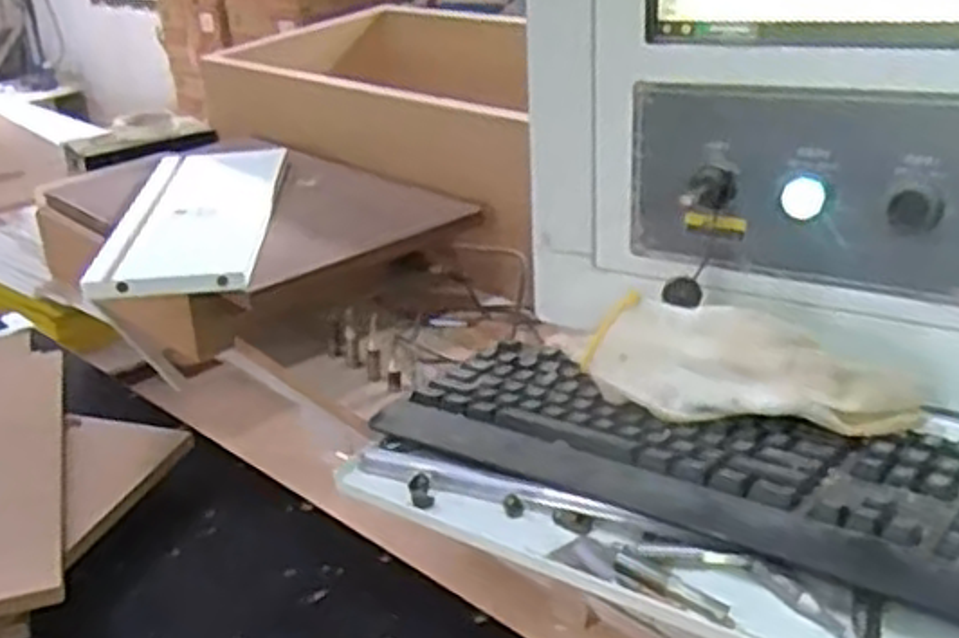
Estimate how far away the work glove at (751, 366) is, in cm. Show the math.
Edges: (577, 355), (922, 391)
Physical size ≈ 22.3 cm
Size in pixels = √((922 - 577)² + (391 - 355)²) = 347 px
Focal length ≈ 1080 px
Distance = focal length × physical size / size in pixels = 1080 × 22.3 / 347 = 69.4 cm
